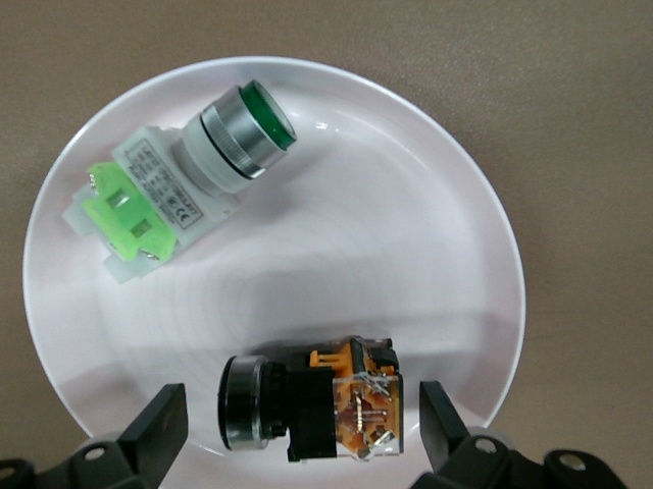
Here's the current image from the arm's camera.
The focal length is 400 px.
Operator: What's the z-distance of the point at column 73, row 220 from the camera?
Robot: It's about 5.4 inches away.
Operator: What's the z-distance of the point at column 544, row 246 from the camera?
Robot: It's about 5.9 inches away.
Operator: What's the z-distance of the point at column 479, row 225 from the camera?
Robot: It's about 5.5 inches away.
